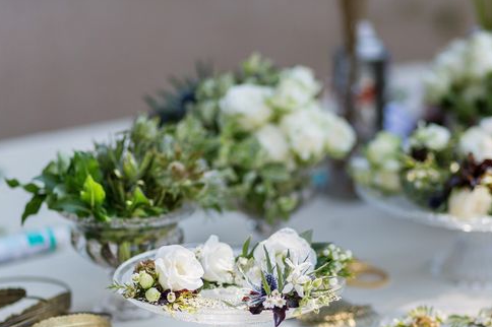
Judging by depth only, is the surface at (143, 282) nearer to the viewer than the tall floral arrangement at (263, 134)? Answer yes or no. yes
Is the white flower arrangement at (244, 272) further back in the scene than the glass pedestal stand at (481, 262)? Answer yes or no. no
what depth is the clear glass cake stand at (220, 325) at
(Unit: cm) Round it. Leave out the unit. 141
